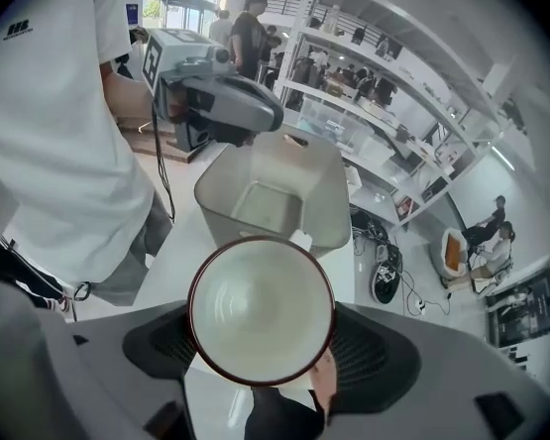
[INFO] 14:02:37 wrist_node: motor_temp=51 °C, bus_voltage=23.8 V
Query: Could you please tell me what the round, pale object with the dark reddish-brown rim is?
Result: It looks like a pale bowl or cup with a dark reddish-brown rim.
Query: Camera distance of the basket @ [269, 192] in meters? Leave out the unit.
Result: 0.573
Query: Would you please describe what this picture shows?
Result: A wide-angle view from a gripper shows it holding a pale, dark-rimmed vessel near an empty grey bin on a white surface, with a person in a white shirt, another gripper-like device, shelves and several people in the background.
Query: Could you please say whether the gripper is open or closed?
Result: Closed around an object.
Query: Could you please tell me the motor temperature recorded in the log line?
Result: 51 °C
